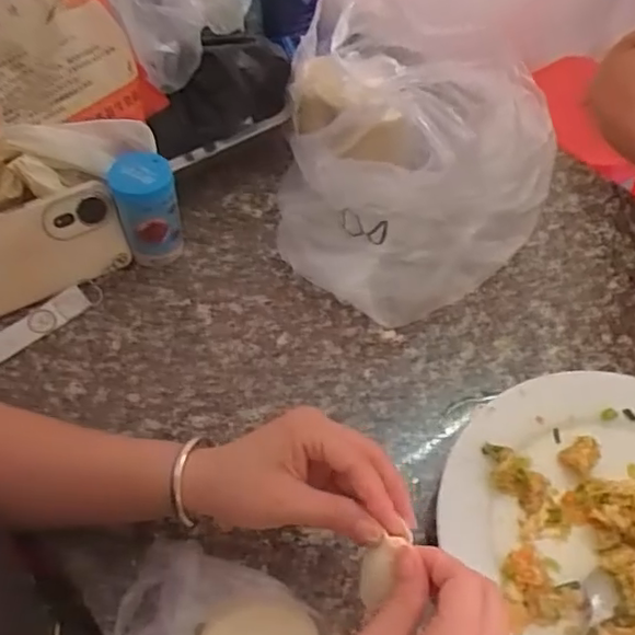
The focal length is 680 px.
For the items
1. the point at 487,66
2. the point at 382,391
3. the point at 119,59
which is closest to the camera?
the point at 382,391

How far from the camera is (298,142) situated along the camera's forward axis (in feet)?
1.812

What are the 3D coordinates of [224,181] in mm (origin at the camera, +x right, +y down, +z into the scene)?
(-90, -132, 656)

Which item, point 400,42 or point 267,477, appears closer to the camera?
point 267,477

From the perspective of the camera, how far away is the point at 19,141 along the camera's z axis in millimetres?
530

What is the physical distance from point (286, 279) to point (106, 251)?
15.2 cm

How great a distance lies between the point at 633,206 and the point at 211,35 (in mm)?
442

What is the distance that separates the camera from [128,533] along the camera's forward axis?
44.7 centimetres

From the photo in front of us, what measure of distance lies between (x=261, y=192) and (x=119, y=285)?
16.6 cm

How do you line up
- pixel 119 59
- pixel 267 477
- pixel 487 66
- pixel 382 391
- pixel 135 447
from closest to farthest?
pixel 267 477, pixel 135 447, pixel 382 391, pixel 119 59, pixel 487 66

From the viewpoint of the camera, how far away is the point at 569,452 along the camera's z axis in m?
0.473

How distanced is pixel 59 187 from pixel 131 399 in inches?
7.20

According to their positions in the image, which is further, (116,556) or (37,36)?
(37,36)

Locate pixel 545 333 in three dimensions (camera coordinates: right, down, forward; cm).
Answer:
(18.9, 1.3, 55.8)

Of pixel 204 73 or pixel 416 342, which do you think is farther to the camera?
pixel 204 73

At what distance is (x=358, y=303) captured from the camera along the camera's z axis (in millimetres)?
564

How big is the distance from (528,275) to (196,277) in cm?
29.2

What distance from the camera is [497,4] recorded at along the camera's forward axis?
1169 millimetres

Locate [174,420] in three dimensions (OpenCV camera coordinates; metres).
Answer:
(-0.106, 0.077, 0.501)

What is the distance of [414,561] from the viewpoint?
13.24 inches

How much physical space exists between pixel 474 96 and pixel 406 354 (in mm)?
319

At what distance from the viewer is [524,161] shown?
1.834ft

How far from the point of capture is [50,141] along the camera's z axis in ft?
1.757
